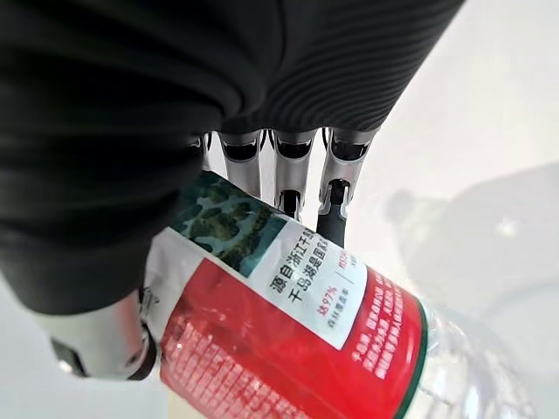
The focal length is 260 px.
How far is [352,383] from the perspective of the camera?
0.233 ft

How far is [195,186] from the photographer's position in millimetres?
92

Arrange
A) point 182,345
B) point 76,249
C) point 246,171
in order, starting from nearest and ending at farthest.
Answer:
point 76,249 < point 182,345 < point 246,171

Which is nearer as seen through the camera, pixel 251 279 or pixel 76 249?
pixel 76 249

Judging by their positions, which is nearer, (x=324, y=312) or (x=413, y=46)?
(x=413, y=46)

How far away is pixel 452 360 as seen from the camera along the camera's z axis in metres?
0.075

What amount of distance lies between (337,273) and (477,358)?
0.150ft

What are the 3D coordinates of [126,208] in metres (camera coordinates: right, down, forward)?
(-0.029, -0.002, 0.053)

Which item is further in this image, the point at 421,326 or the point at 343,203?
the point at 343,203

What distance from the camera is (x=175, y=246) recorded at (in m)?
0.085

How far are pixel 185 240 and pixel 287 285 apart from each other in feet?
0.117

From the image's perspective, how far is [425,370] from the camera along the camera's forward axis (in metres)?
0.073

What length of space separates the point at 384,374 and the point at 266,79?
0.263 feet

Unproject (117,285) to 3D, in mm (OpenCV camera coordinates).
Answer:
(-36, 15, 61)

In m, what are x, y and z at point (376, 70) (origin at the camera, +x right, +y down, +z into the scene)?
(0.025, -0.035, 0.062)

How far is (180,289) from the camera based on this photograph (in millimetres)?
80

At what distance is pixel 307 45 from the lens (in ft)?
0.171

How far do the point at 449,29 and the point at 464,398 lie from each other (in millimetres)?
307

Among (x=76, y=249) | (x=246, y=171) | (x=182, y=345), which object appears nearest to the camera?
(x=76, y=249)

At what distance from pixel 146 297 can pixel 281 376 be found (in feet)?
0.153

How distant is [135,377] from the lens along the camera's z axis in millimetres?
79

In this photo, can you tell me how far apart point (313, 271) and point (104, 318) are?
0.058 m

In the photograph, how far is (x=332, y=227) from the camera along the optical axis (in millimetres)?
145
